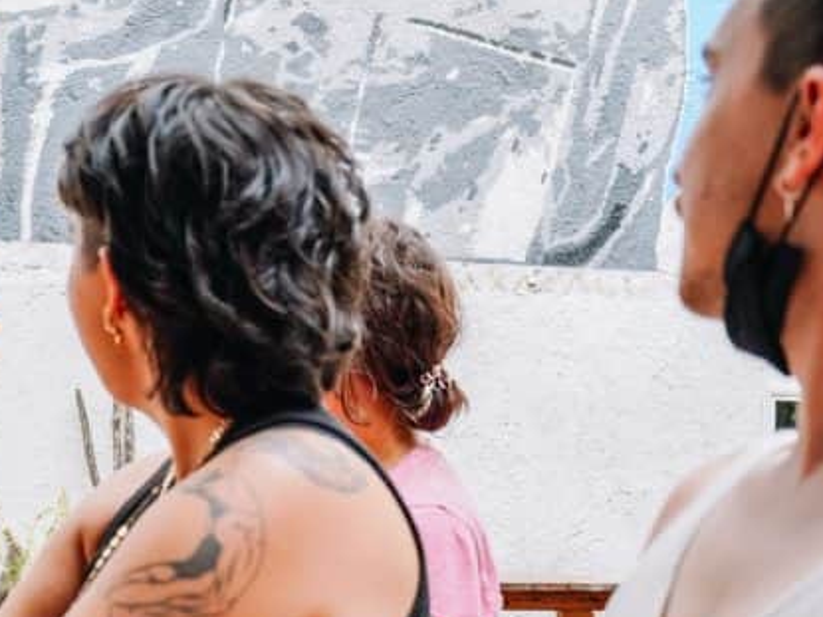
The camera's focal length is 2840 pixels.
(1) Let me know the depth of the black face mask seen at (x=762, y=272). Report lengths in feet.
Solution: 5.6
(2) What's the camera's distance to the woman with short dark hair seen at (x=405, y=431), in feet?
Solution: 10.8
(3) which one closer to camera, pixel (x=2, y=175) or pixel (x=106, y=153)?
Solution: pixel (x=106, y=153)
